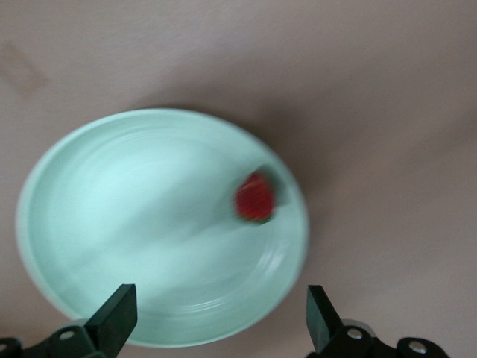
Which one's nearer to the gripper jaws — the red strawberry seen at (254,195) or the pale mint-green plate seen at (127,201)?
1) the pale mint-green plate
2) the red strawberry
2
